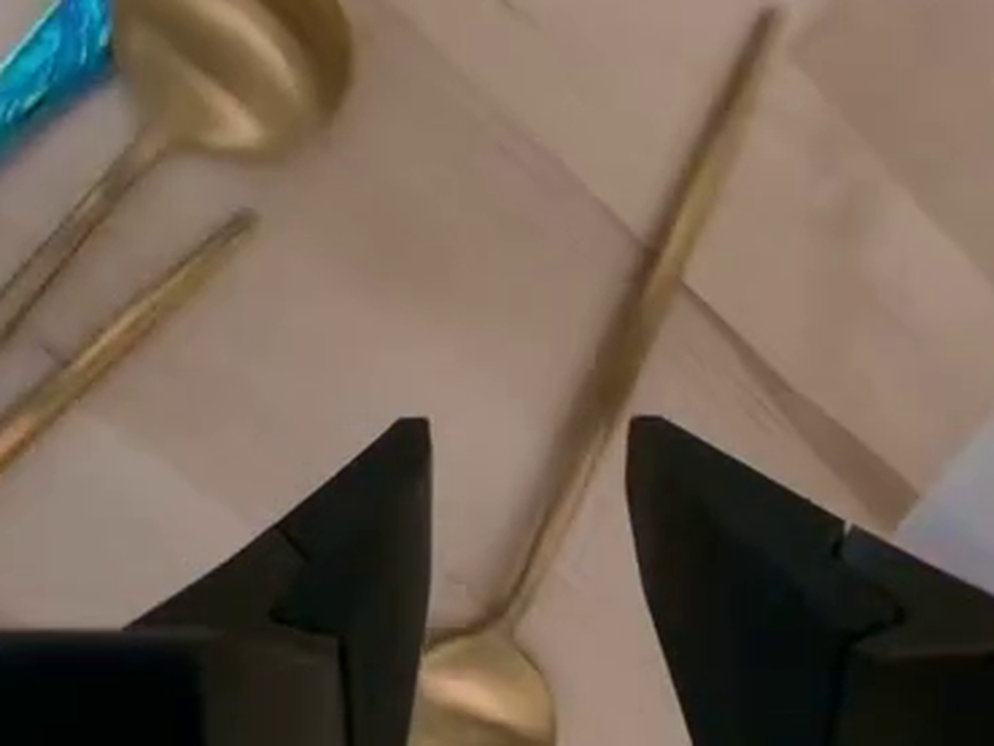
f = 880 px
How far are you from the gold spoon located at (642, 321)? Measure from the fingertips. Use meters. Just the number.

0.074

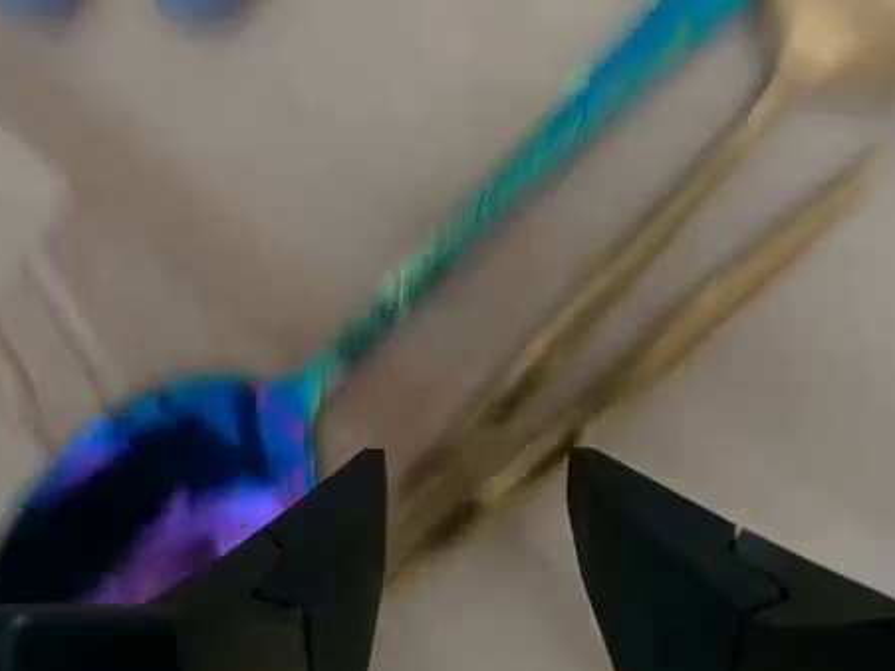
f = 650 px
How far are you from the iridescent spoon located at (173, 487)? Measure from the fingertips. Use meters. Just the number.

0.056

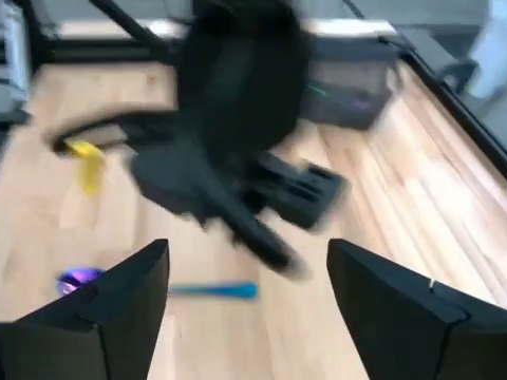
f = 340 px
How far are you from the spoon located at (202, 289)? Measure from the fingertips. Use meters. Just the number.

0.274

